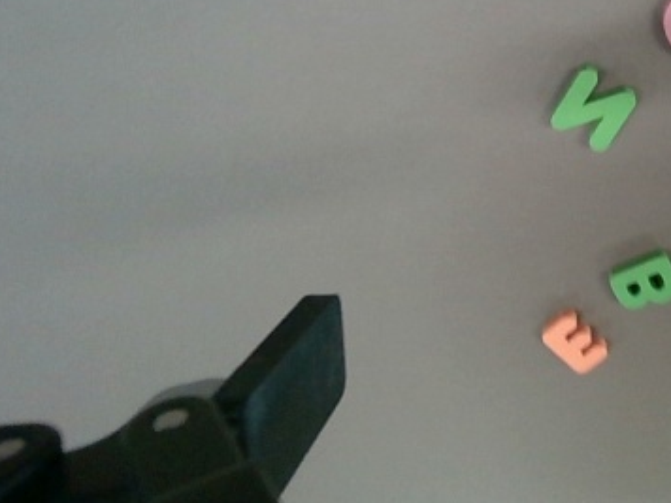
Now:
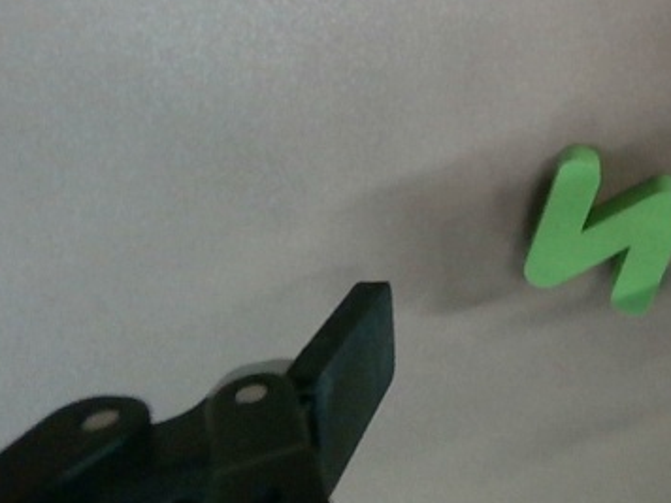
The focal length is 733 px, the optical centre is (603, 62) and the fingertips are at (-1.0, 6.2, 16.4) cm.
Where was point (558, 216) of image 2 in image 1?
[572, 96]
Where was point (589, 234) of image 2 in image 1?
[585, 107]
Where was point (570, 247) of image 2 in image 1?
[575, 112]
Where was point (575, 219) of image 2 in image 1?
[581, 99]
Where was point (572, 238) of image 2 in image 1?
[577, 108]
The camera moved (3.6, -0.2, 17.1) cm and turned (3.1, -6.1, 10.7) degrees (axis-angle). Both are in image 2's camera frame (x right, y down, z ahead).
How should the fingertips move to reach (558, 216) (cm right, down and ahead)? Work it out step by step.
Same point in image 1: (572, 96)
Lens distortion: small
With the camera's turn undone = (572, 96) rotated by (-3.1, 6.1, -10.7) degrees = (660, 134)
Disparity in x = 660 - 558 = 102 px
Pixels from centre = 660 - 603 = 57 px
Depth = (focal length · move right - pixels from centre · move ahead) / disparity = (733 · 3.6 - 57 · 17.1) / 102 = (2638.8 - 974.7) / 102 = 1664.1 / 102 = 16.3 cm
Right of the camera = (x - centre x) · depth / focal length = (558 - 603) · 16.3 / 733 = -1.0 cm
Down from the camera = (y - centre y) · depth / focal length = (216 - 62) · 16.3 / 733 = 3.4 cm
Offset = (right, down, depth) - fingertips = (-1.0, 3.4, 16.3) - (-1.0, 6.2, 16.4) = (0.0, -2.8, -0.1) cm
Between the fingers? no
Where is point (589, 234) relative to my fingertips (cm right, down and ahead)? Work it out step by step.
Same point in image 1: (585, 107)
Lens distortion: small
With the camera's turn undone = (585, 107) rotated by (-3.1, 6.1, -10.7) degrees = (675, 142)
Disparity in y = 142 - 234 = -92 px
Pixels from centre = 142 - 62 = 80 px
Depth = (focal length · move down - pixels from centre · move ahead) / disparity = (733 · (-0.2) - 80 · 17.1) / (-92) = (-146.6 - 1368) / (-92) = -1514.6 / (-92) = 16.5 cm
Right of the camera = (x - centre x) · depth / focal length = (589 - 603) · 16.5 / 733 = -0.3 cm
Down from the camera = (y - centre y) · depth / focal length = (234 - 62) · 16.5 / 733 = 3.9 cm
Offset = (right, down, depth) - fingertips = (-0.3, 3.9, 16.5) - (-1.0, 6.2, 16.4) = (0.7, -2.3, 0.1) cm
Between the fingers? no
